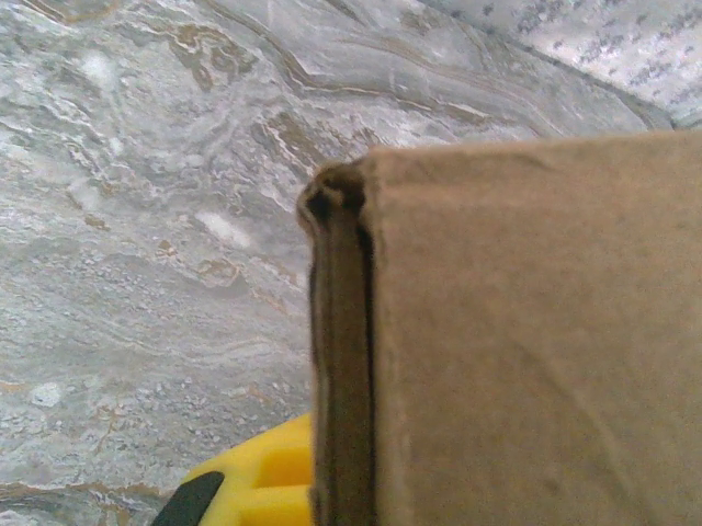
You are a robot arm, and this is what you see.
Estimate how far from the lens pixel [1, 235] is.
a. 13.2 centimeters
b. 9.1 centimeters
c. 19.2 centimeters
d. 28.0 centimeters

c

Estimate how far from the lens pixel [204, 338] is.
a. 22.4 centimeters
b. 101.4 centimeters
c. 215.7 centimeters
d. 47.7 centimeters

a

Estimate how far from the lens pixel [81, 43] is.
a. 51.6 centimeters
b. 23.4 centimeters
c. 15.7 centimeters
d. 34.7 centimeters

b

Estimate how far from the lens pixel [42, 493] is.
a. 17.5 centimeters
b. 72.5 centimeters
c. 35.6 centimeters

a

